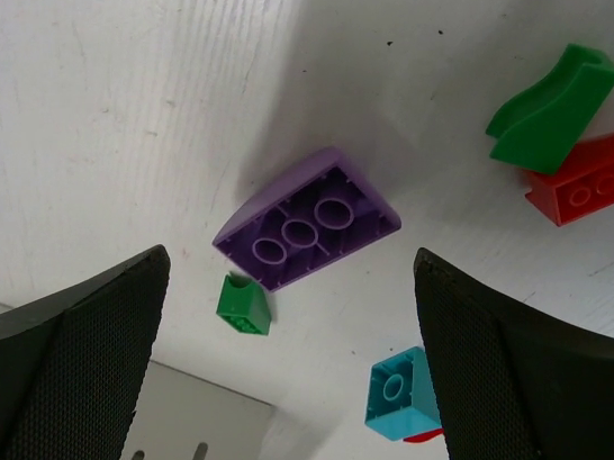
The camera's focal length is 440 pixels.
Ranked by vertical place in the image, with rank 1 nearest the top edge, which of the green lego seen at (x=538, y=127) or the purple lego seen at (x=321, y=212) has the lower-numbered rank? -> the green lego
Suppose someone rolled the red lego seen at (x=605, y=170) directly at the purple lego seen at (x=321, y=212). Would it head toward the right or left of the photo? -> left
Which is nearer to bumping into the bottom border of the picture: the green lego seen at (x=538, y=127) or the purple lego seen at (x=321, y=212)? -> the purple lego
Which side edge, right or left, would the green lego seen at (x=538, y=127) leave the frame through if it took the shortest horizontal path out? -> right
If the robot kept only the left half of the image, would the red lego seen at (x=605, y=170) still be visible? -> no
